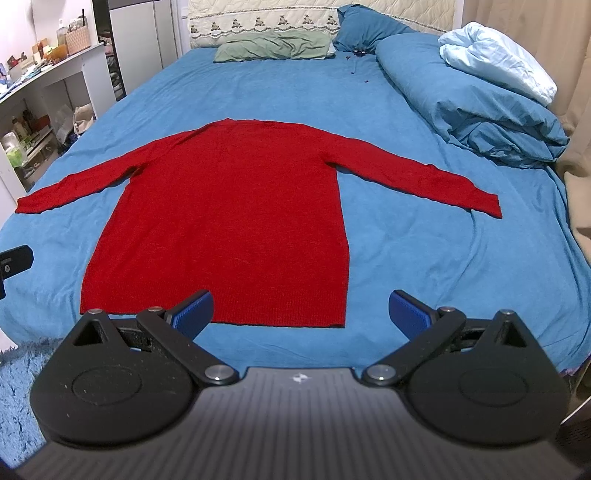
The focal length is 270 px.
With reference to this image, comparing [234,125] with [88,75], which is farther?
[88,75]

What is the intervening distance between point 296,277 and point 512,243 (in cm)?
44.3

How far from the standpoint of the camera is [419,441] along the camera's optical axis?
0.034 m

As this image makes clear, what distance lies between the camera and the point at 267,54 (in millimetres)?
1272

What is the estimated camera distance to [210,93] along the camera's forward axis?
928 millimetres

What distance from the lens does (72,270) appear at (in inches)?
14.97

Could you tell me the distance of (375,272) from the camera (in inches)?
15.93

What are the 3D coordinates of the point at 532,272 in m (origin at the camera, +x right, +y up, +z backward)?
(0.458, -0.091, -0.385)

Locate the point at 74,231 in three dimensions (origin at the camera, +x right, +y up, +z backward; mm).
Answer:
(-476, -13, -442)

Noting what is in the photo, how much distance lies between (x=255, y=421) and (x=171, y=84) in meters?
1.319

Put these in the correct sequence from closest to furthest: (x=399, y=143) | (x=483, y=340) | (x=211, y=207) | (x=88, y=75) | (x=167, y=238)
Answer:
(x=483, y=340) < (x=167, y=238) < (x=211, y=207) < (x=399, y=143) < (x=88, y=75)

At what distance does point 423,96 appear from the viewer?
703mm

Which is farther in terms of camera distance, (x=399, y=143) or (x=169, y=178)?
(x=399, y=143)

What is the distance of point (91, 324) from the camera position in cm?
6.9

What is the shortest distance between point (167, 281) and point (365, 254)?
12.35 inches

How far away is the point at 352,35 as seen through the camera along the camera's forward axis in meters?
1.370

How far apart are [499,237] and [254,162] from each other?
547 mm

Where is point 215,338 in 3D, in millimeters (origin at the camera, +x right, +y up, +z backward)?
(-109, -148, -328)

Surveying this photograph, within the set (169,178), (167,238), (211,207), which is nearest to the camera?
(167,238)

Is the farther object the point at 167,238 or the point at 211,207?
the point at 211,207

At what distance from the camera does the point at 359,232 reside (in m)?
0.460

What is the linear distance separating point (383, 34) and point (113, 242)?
1.710 metres

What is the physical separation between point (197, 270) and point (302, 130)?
0.458 metres
